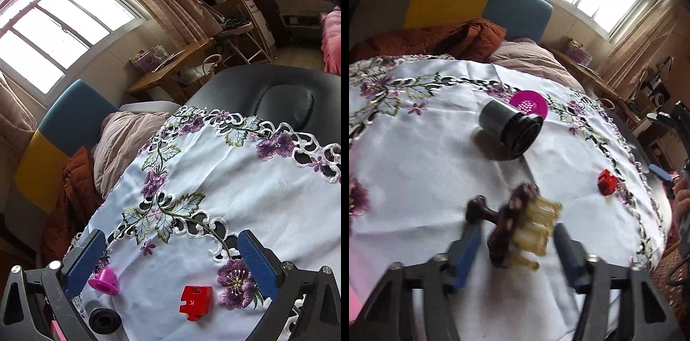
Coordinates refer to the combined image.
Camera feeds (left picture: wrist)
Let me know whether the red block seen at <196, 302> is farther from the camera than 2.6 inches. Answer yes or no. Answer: yes
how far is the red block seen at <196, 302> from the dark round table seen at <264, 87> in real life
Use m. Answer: 0.40 meters
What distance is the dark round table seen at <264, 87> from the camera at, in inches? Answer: 11 inches
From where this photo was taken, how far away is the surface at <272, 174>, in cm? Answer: 18 centimeters
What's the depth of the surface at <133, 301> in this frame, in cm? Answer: 19 centimeters
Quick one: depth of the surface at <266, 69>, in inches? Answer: 12 inches
